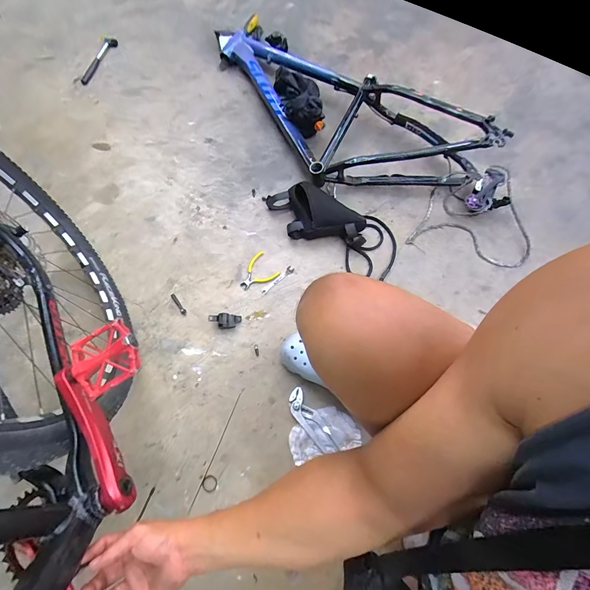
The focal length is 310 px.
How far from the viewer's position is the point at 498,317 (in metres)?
0.240

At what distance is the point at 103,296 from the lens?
32.17 inches

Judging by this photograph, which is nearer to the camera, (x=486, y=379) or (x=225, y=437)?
(x=486, y=379)

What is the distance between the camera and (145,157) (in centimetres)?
107.9

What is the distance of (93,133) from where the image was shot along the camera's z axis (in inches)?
43.75

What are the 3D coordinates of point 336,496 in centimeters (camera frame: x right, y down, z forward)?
(4.6, 22.3, 34.1)

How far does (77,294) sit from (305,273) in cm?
57.5

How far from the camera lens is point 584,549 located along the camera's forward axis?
7.07 inches

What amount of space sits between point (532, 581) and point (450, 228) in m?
0.888

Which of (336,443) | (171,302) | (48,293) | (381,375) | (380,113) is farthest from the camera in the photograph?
(380,113)

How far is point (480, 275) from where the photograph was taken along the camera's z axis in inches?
35.08

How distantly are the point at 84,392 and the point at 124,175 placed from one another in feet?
2.855

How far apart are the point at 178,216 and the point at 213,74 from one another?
677 mm

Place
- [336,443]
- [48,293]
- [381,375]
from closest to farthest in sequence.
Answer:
[381,375] → [48,293] → [336,443]

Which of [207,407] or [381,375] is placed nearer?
[381,375]

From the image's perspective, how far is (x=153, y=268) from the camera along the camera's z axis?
91.6cm

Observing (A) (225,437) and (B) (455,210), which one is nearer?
(A) (225,437)

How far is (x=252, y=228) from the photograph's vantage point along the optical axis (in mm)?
950

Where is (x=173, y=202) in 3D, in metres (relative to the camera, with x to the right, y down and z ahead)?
(-0.392, -0.297, 0.989)

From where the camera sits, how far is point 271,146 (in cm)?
104.6

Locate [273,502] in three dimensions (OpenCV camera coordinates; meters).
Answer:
(-0.026, 0.254, 0.377)

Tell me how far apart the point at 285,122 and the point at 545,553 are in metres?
1.131

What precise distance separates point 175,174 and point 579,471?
1.154 meters
